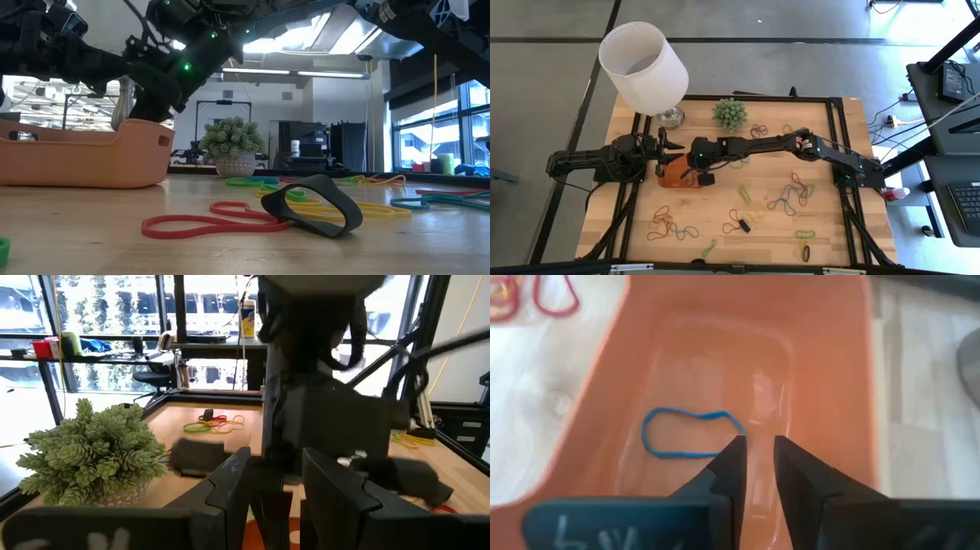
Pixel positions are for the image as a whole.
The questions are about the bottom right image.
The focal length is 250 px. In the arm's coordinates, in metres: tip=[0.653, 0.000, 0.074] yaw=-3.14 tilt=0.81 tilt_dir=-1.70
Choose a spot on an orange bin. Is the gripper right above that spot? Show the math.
Orange bin: pixel (826, 390)
Going straight down, the gripper lands at: (736, 482)
Error right in the image ≈ 0.053 m
Error up in the image ≈ 0.054 m
Image right, in the arm's axes = (cos(yaw), sin(yaw)) = (cos(-3.14), sin(-3.14)) = (-1.000, -0.002)
Image up, in the arm's axes = (-sin(yaw), cos(yaw)) = (0.002, -1.000)
Move = error right · image right + error up · image up = 0.053 · (-1.000, -0.002) + 0.054 · (0.002, -1.000) = (-0.053, -0.054) m
New position = tip + move = (0.653, 0.000) + (-0.053, -0.054) = (0.600, -0.054) m
Length of the move = √((-0.053)² + (-0.054)²) = 0.076 m
Lined up (within 0.02 m)? 0.076 ≥ 0.02, so no
